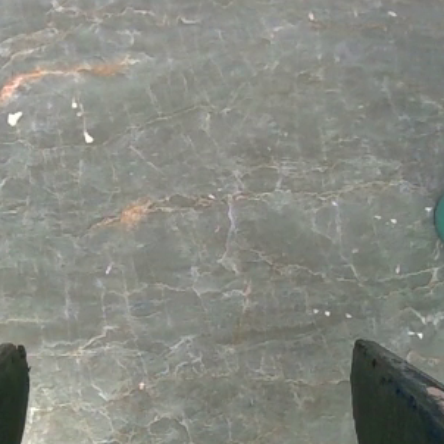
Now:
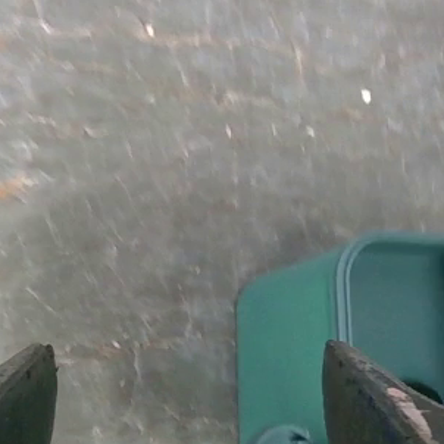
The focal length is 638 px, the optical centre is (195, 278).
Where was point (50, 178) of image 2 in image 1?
[150, 58]
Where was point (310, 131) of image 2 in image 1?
[392, 13]
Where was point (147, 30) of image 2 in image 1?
out of view
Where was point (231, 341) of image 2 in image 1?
[320, 197]
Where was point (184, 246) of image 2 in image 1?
[272, 113]
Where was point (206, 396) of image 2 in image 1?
[297, 244]
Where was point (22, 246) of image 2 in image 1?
[127, 113]
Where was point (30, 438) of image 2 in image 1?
on the gripper
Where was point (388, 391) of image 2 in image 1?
on the gripper
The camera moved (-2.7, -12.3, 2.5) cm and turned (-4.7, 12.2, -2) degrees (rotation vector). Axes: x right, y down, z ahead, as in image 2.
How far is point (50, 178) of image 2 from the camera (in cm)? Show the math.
In image 1: (150, 58)
Lens distortion: small
Without the rotation = (150, 58) rotated by (4.7, -12.2, 2) degrees = (15, -16)
Disparity in y = -16 - 178 = -194 px
Pixels from centre = -16 - 278 = -294 px
Depth = (focal length * move down - pixels from centre * move ahead) / disparity = (638 * (-12.3) - (-294) * 2.5) / (-194) = (-7847.4 - (-735)) / (-194) = -7112.4 / (-194) = 36.7 cm
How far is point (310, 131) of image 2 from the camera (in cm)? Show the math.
In image 1: (392, 13)
Lens distortion: small
Without the rotation = (392, 13) rotated by (4.7, -12.2, 2) degrees = (265, -33)
Disparity in y = -33 - 131 = -164 px
Pixels from centre = -33 - 278 = -311 px
Depth = (focal length * move down - pixels from centre * move ahead) / disparity = (638 * (-12.3) - (-311) * 2.5) / (-164) = (-7847.4 - (-777.5)) / (-164) = -7069.9 / (-164) = 43.1 cm
